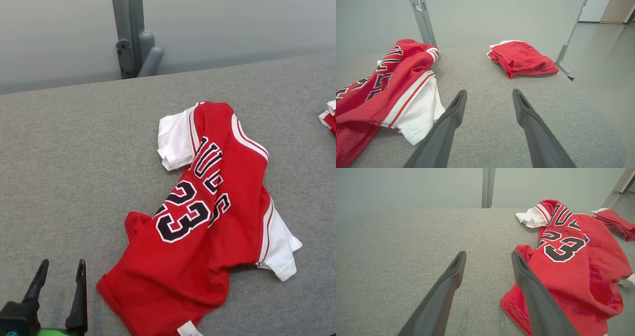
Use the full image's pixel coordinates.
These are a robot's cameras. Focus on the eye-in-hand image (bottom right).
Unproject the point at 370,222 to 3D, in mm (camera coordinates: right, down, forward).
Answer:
(-303, -74, 289)

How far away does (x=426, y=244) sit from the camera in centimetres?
24.1

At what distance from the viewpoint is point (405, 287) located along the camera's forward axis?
6.73 inches

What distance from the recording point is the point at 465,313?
0.156m

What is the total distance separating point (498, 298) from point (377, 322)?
16.3 cm

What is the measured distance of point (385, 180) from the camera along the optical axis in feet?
1.661

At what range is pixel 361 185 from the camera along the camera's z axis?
493 mm

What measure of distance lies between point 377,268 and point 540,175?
84.9 cm

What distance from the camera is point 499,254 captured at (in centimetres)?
23.3

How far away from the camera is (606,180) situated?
2.582 feet

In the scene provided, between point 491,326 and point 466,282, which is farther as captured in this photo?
point 466,282

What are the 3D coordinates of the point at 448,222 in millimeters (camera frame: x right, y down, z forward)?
(-100, -74, 312)

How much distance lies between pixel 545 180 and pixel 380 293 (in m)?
0.902

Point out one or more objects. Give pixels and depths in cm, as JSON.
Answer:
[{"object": "hem", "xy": [513, 307], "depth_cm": 15.3}]

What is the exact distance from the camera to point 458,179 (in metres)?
0.581

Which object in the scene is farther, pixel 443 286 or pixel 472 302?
pixel 472 302

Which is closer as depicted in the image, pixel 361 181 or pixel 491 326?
pixel 491 326

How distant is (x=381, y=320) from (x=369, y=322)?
0.050ft
